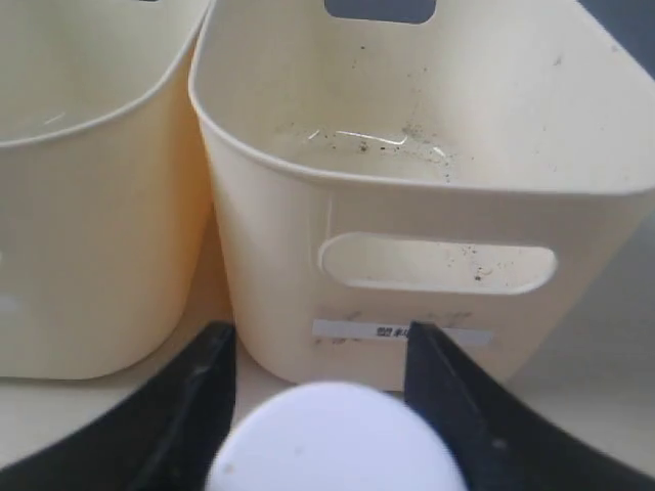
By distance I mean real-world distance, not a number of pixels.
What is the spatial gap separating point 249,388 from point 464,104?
24.5 cm

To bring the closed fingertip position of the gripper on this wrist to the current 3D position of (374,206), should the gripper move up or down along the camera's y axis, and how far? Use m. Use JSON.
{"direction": "up", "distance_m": 0.037}

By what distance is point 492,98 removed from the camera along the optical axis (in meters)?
0.330

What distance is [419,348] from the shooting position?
0.350 feet

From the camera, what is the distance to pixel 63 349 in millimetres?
216

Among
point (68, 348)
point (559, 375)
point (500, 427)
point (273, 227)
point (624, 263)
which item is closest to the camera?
point (500, 427)

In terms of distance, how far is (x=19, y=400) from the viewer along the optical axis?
231mm

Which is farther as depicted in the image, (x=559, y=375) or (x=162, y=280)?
(x=559, y=375)

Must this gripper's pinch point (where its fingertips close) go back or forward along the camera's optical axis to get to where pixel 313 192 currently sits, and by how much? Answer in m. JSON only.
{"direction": "forward", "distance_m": 0.027}

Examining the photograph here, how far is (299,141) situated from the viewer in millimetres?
392

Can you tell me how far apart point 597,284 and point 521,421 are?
10.79 inches

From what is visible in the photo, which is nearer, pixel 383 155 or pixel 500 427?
pixel 500 427

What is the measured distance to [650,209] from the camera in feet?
0.528

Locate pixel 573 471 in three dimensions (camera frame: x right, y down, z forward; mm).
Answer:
(31, 31, 64)

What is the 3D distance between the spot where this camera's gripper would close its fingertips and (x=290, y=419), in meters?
0.041

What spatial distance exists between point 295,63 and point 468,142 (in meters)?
0.137

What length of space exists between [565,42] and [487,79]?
0.076 meters

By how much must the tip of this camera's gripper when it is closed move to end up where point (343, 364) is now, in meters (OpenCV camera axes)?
(0.008, 0.031, 0.105)

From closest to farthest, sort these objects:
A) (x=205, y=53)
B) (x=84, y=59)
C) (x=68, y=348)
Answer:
(x=205, y=53), (x=68, y=348), (x=84, y=59)

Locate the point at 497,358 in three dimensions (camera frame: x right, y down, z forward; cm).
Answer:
(7.5, 5.9, 22.2)

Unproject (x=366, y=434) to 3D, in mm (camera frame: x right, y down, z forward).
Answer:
(6, 33, 79)

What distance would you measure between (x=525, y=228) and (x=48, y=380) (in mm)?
222

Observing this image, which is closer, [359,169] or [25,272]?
[25,272]

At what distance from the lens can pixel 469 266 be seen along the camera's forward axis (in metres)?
0.315

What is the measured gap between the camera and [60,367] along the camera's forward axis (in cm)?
22.8

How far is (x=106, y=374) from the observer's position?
24.4cm

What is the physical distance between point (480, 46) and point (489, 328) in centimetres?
21.2
